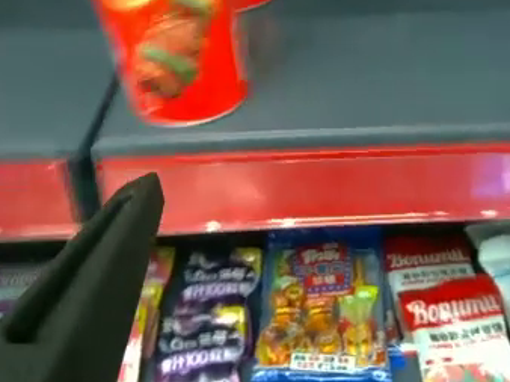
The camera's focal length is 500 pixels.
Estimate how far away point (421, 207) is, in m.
0.26
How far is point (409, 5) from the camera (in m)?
0.36
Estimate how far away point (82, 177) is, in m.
0.25
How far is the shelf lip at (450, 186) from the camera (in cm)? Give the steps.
Actual size ~ 3.9 cm
Opposite edges: (449, 145), (452, 219)
Size in pixels = sqrt((452 - 449)**2 + (219 - 145)**2) = 74 px
Distance = focal length * actual size / size in pixels = 500 * 3.9 / 74 = 26.4 cm
